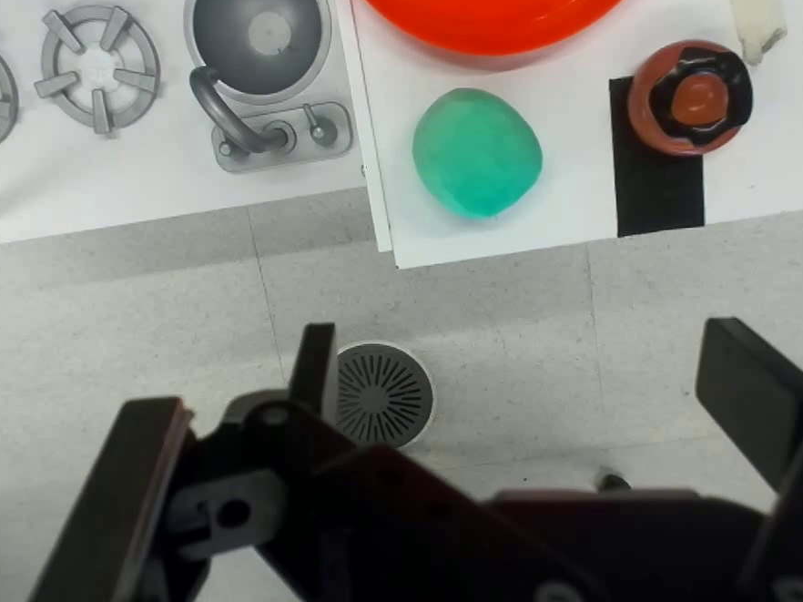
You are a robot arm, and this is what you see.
**Someone meant to say 'the right one' of the green plushie and the grey tap, as the camera sees them, but said 'the left one' by mistake. Which did they intend, the grey tap or the green plushie?**
the green plushie

**If the image were flipped left-to-right, on which side of the grey tap would the green plushie be, left or right?**
left

**If a function returns true when its first argument is farther from the camera, does `check(the green plushie, the grey tap)` return true?**
no

